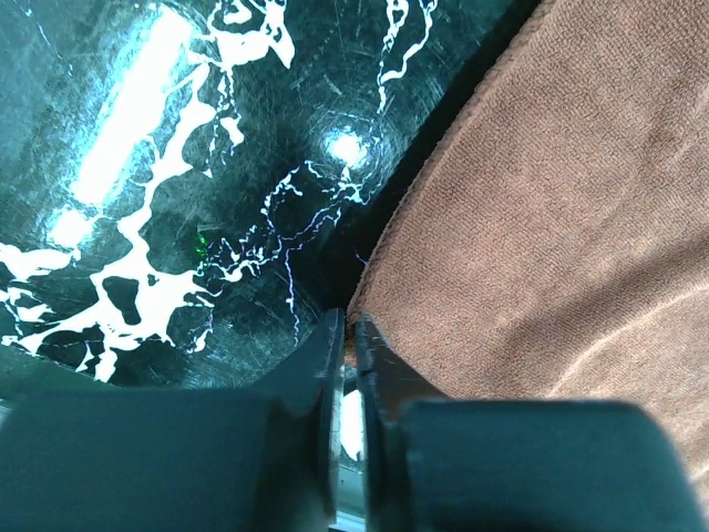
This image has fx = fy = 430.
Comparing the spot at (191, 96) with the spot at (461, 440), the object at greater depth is the spot at (191, 96).
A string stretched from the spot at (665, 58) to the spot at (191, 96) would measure 146 mm.
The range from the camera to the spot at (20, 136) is 111 mm.
